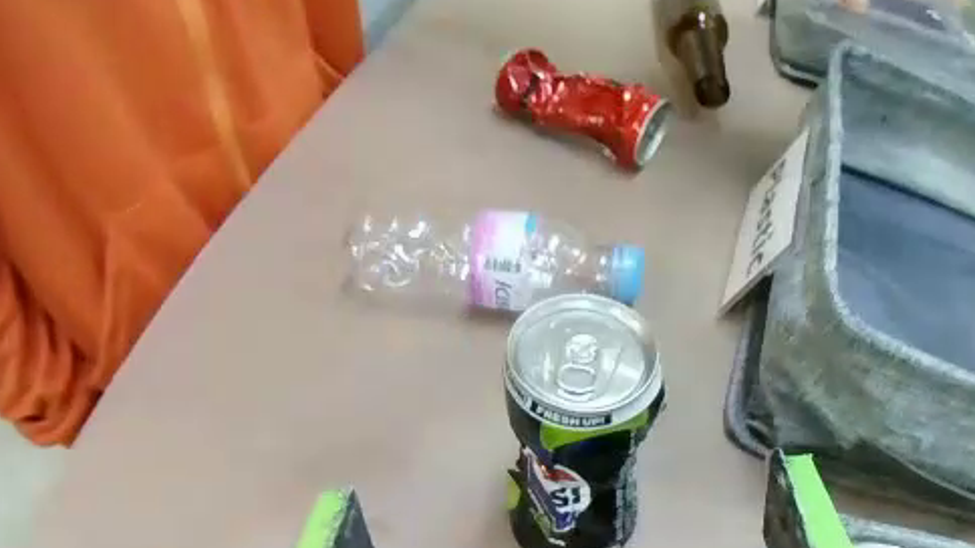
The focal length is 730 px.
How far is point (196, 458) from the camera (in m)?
0.356
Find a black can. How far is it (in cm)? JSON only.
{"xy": [581, 458], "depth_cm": 25.8}
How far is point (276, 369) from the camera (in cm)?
39.4
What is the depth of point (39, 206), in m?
0.397
